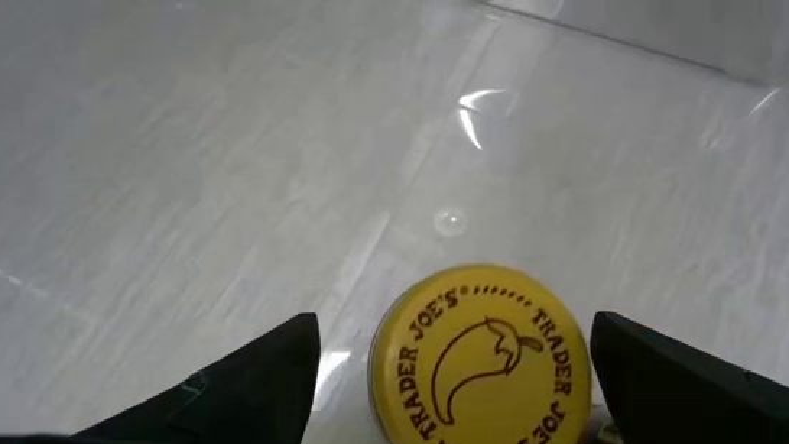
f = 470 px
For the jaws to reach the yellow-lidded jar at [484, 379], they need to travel 2 millimeters right, 3 millimeters down and 11 millimeters back.
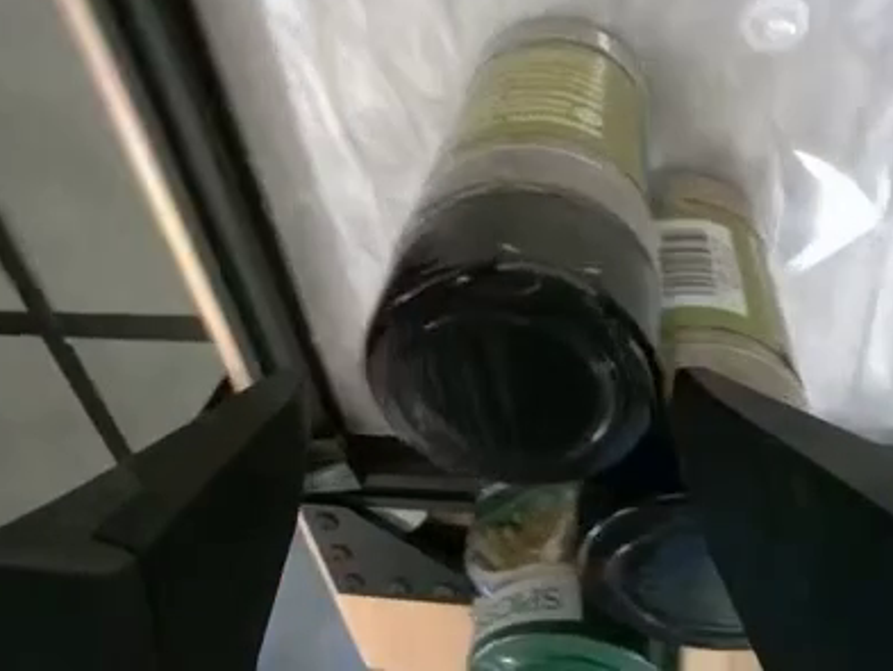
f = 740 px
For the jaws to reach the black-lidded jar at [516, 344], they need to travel 2 millimeters right, 12 millimeters up and 6 millimeters back.
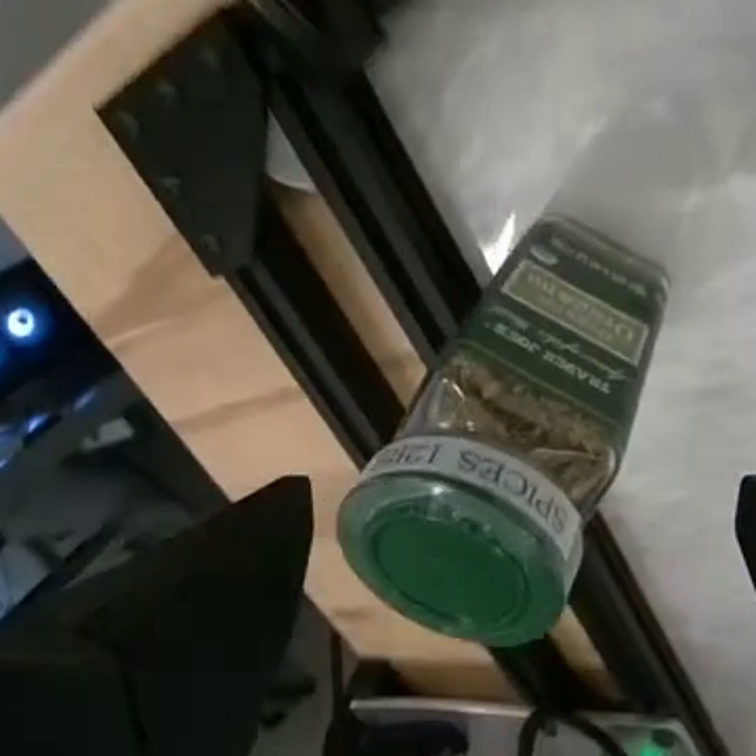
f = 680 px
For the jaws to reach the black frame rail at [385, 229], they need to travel 33 millimeters left, 31 millimeters up and 94 millimeters forward.
